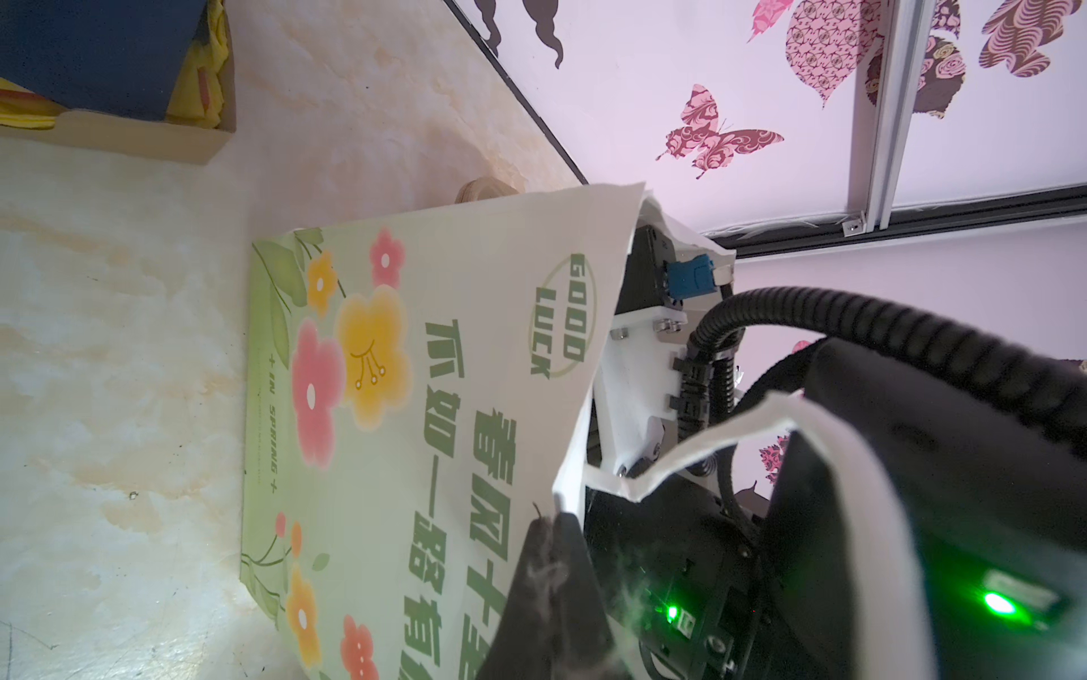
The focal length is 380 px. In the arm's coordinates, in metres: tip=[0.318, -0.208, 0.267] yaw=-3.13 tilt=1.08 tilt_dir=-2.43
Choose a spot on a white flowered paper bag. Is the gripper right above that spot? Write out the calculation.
White flowered paper bag: pixel (412, 412)
Spot straight below the gripper: (492, 528)
Offset right in the picture ~ 0.003 m
Offset up in the picture ~ 0.028 m
Picture right, in the arm's axes = (cos(yaw), sin(yaw)) = (cos(-3.13), sin(-3.13)) = (-1.000, -0.012)
Picture up, in the arm's axes = (-sin(yaw), cos(yaw)) = (0.012, -1.000)
Move = offset right * picture right + offset up * picture up = 0.003 * (-1.000, -0.012) + 0.028 * (0.012, -1.000) = (-0.003, -0.028) m
New position = tip + move = (0.318, -0.208) + (-0.003, -0.028) = (0.315, -0.236) m
Distance to move = sqrt((-0.003)**2 + (-0.028)**2) = 0.028 m
Lined up (within 0.02 m)? 0.028 >= 0.02, so no
